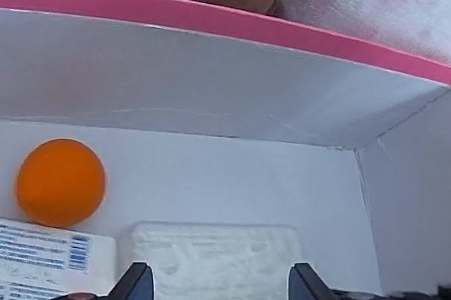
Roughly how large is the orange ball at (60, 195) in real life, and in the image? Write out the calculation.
True span ≈ 4.0 cm
Edges: (60, 138), (60, 227)
Span in the image = 227 − 138 = 89 px
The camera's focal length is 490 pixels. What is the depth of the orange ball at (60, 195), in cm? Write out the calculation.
Distance = focal length × true span ÷ span in the image = 490 × 4.0 ÷ 89 = 22.0 cm
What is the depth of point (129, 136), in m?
0.265
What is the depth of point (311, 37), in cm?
20.1
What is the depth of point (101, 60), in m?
0.199
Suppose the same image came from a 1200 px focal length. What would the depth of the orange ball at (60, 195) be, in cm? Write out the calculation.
Distance = focal length × true span ÷ span in the image = 1200 × 4.0 ÷ 89 = 53.9 cm
